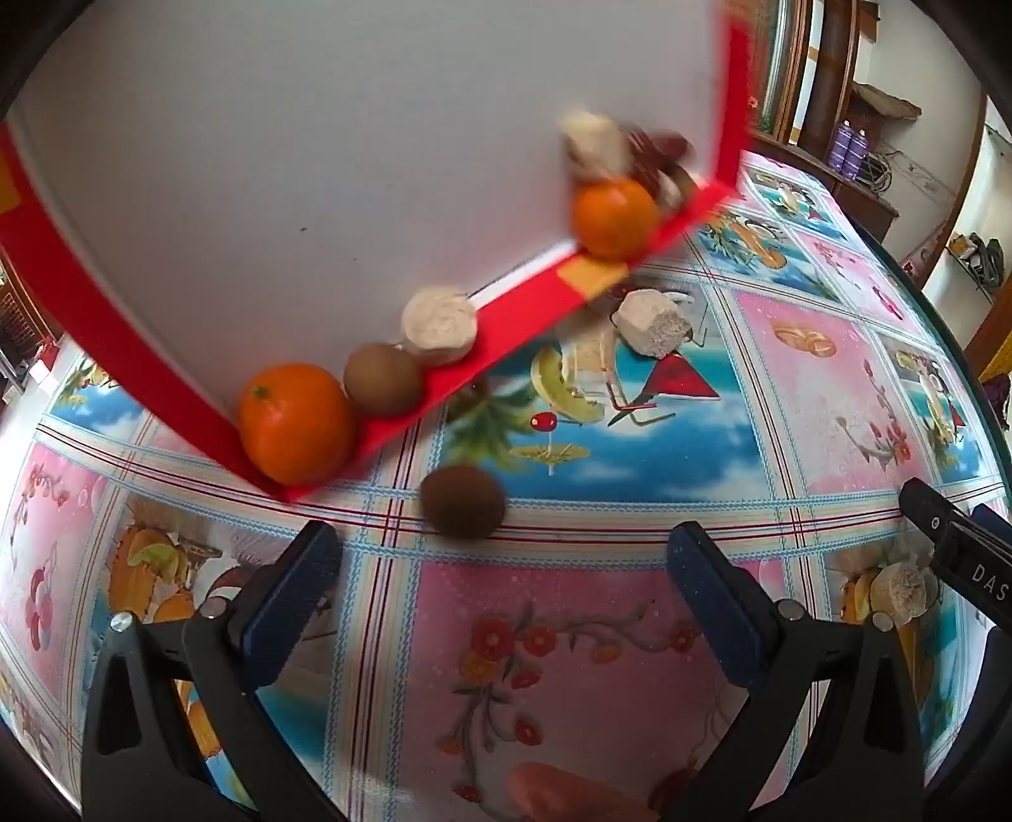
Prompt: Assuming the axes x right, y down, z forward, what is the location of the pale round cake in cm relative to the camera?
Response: (-1.9, -2.7, 11.5)

